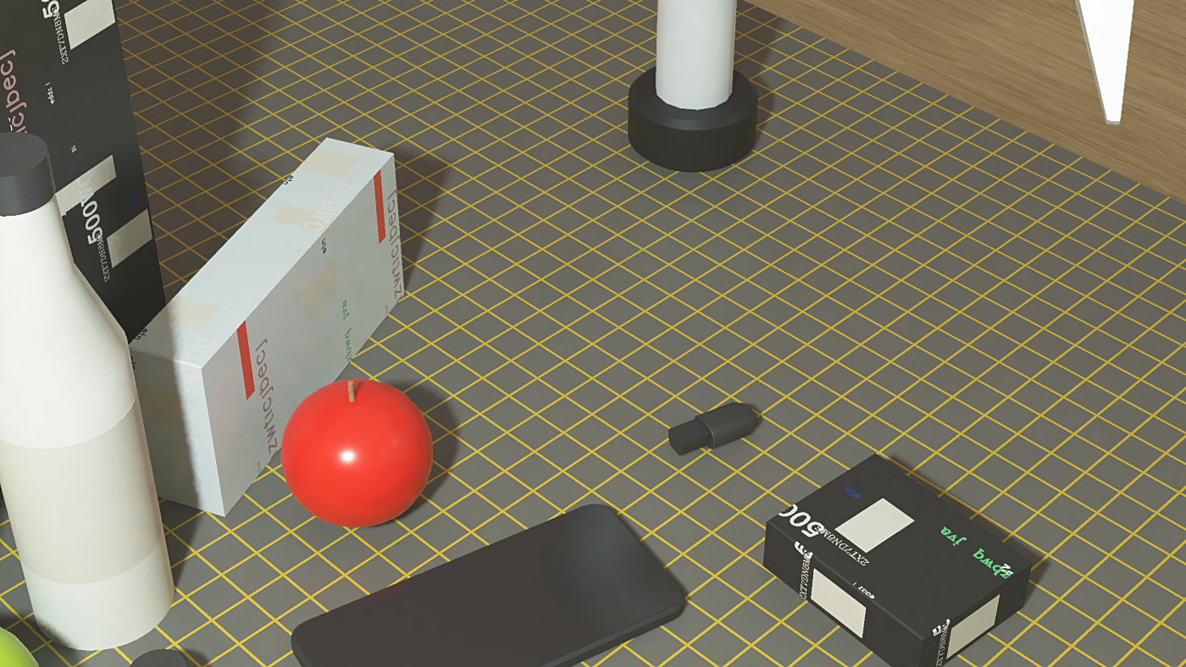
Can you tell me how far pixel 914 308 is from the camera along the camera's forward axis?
1008mm

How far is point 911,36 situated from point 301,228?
7.498 ft

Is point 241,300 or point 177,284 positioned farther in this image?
point 177,284

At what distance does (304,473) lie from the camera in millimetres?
846

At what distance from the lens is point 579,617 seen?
2.707ft

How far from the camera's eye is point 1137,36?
3.064 metres

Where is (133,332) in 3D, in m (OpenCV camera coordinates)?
(-0.224, -0.001, 0.944)

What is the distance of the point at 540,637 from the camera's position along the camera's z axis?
0.816m

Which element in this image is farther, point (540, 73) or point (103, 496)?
point (540, 73)

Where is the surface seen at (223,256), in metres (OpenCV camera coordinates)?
(-0.170, -0.036, 0.892)

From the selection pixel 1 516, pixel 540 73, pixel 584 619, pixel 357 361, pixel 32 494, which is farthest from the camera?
pixel 540 73

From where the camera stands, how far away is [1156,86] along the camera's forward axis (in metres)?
2.945

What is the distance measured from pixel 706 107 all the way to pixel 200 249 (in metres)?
0.293

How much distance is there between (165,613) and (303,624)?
0.209 ft

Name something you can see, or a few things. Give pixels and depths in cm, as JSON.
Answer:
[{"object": "phone", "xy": [507, 603], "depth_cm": 83.1}]

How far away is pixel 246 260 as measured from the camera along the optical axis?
2.918 feet

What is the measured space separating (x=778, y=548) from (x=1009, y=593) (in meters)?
0.100

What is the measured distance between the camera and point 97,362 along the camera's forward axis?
74.2 centimetres
